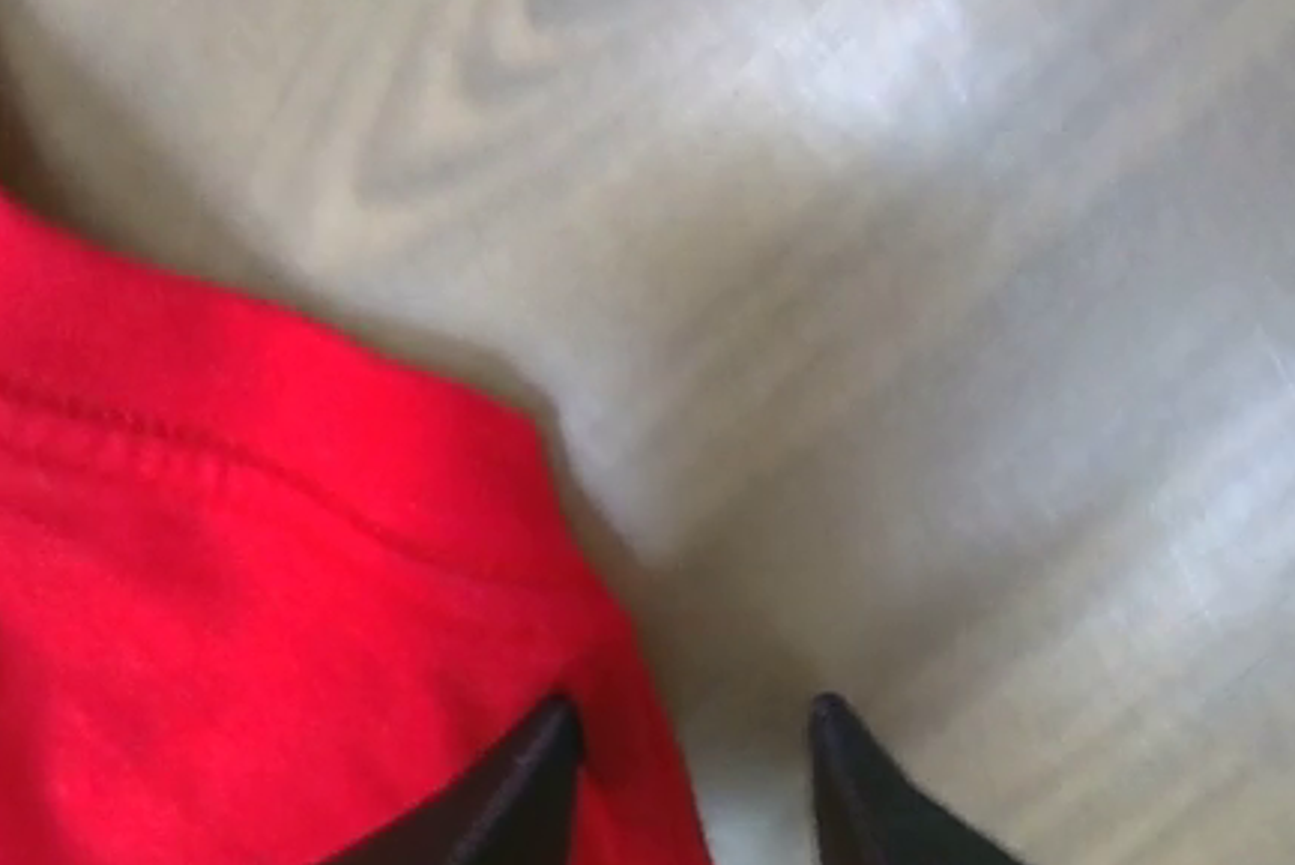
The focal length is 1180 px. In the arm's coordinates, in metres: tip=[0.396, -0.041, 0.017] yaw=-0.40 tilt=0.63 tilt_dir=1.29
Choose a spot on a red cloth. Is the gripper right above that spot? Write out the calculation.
Red cloth: pixel (160, 585)
Where the gripper would land: (690, 714)
Error right in the image ≈ -0.066 m
Error up in the image ≈ 0.018 m
Image right, in the arm's axes = (cos(yaw), sin(yaw)) = (cos(-0.40), sin(-0.40)) = (0.921, -0.389)
Image up, in the arm's axes = (-sin(yaw), cos(yaw)) = (0.389, 0.921)
Move = error right · image right + error up · image up = -0.066 · (0.921, -0.389) + 0.018 · (0.389, 0.921) = (-0.054, 0.042) m
Goal = tip + move = (0.396, -0.041) + (-0.054, 0.042) = (0.342, 0.001) m
Distance to move = √((-0.054)² + 0.042²) = 0.068 m
Lined up (within 0.02 m)? 0.068 ≥ 0.02, so no
